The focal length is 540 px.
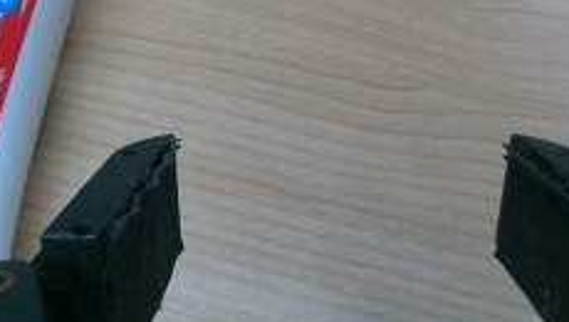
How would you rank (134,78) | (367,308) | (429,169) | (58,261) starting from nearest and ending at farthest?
(58,261), (367,308), (429,169), (134,78)

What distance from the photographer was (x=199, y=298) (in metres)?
0.144

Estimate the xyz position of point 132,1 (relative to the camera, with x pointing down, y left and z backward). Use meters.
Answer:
(-0.063, 0.059, -0.208)

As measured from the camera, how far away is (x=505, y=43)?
7.63 inches

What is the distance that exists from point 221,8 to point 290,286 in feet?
0.370

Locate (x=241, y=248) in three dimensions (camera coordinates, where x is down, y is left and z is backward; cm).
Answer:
(2.4, 1.2, -15.2)

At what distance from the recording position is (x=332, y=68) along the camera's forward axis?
0.616 ft

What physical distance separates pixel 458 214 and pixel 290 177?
5.1 centimetres

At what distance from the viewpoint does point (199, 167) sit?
0.546 feet

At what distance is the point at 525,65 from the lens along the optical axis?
18.8 centimetres

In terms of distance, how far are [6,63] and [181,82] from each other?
0.178ft

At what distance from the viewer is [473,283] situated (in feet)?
0.478

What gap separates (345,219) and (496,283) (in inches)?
1.74

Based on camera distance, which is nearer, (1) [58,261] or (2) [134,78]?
(1) [58,261]

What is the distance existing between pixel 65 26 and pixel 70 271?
13.9cm

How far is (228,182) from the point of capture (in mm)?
164

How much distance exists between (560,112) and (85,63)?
0.164 meters

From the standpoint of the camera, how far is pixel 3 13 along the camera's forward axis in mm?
159

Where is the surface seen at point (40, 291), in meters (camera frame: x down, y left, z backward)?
(0.016, 0.030, -0.067)

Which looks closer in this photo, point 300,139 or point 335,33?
point 300,139

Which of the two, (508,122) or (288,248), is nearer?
(288,248)

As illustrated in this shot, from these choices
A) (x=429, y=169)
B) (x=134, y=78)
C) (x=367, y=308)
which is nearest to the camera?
(x=367, y=308)

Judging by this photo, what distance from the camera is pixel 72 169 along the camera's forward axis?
0.167m
